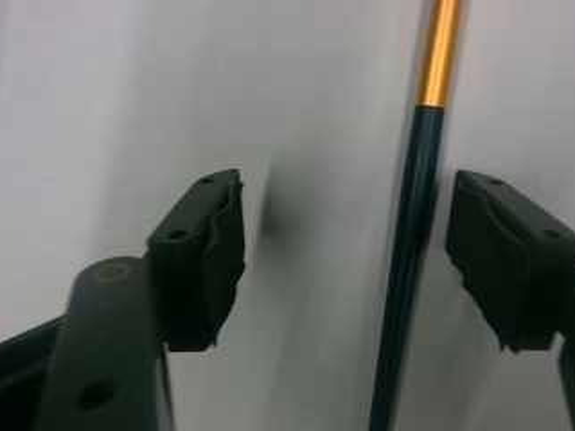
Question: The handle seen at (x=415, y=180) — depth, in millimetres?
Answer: 99 mm

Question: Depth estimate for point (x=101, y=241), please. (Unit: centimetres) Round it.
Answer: 13 cm

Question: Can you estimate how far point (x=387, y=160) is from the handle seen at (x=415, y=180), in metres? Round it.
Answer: 0.01 m

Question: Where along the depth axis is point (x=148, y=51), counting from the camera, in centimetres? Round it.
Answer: 11 cm

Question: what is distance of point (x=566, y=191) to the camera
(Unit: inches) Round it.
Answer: 4 in

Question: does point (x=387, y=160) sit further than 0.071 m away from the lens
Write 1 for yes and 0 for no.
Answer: 1

